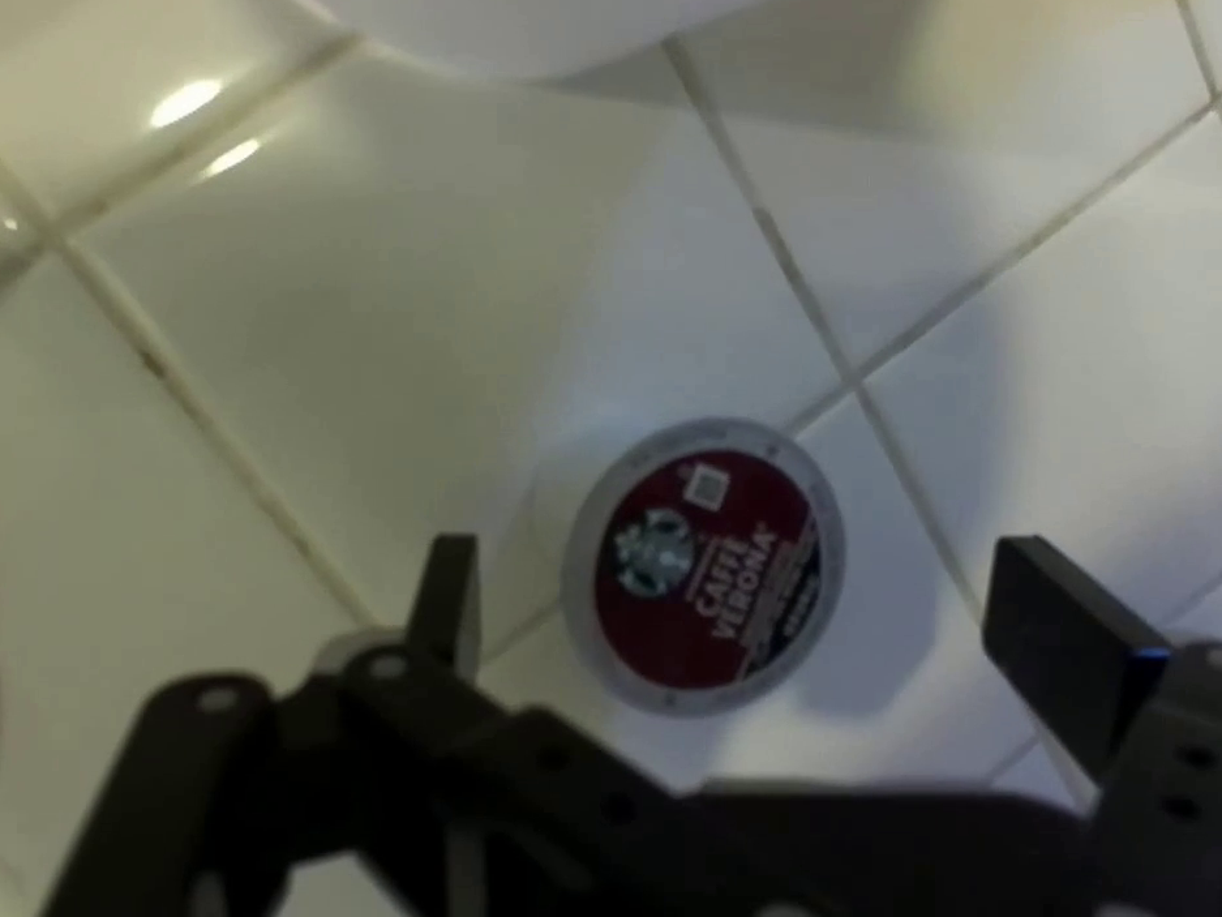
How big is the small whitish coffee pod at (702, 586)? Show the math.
Actual size ≈ 4.9 cm
Endpoints: (702, 419), (702, 714)
Size in the image = 714 - 419 = 295 px
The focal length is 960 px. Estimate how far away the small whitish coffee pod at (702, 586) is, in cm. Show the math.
Depth = focal length · actual size / size in the image = 960 · 4.9 / 295 = 15.9 cm
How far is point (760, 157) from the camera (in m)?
0.191
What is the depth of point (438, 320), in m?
0.179
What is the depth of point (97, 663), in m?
0.175
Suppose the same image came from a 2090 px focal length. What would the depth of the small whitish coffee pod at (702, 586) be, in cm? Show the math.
Depth = focal length · actual size / size in the image = 2090 · 4.9 / 295 = 34.7 cm
